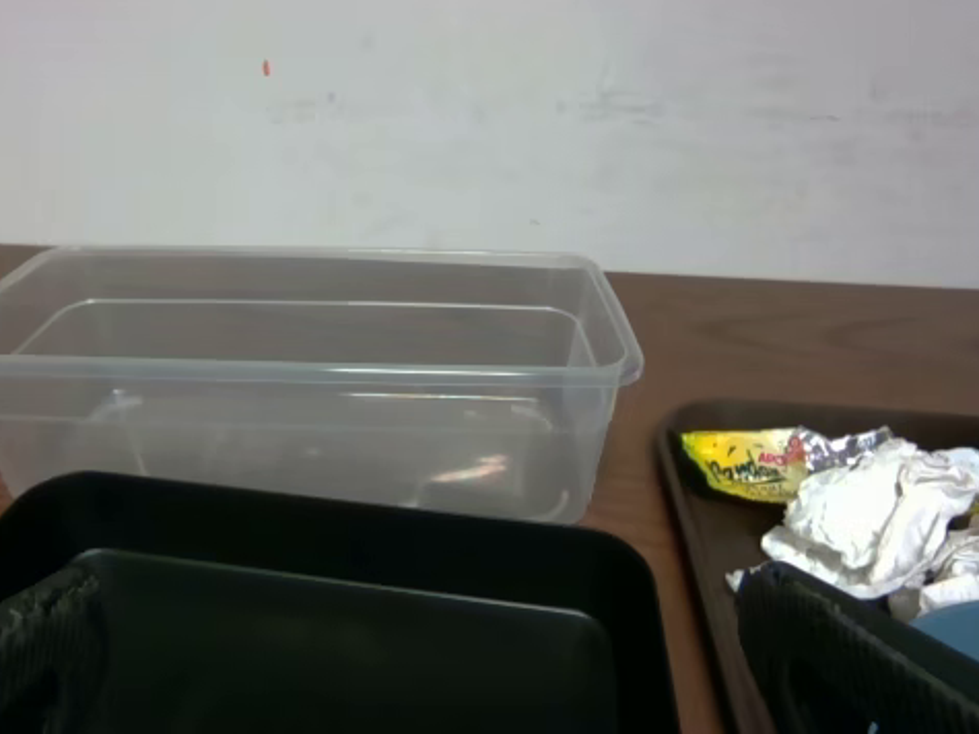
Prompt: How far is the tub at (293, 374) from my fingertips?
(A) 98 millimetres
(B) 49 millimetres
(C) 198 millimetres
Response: C

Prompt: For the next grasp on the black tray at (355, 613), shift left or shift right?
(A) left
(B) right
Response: A

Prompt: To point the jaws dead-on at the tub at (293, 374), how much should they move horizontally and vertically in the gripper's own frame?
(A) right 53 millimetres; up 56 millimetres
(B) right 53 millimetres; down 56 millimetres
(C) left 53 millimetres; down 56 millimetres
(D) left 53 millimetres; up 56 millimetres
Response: C

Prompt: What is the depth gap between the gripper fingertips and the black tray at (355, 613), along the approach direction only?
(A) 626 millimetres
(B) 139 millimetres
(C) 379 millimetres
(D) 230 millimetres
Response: B

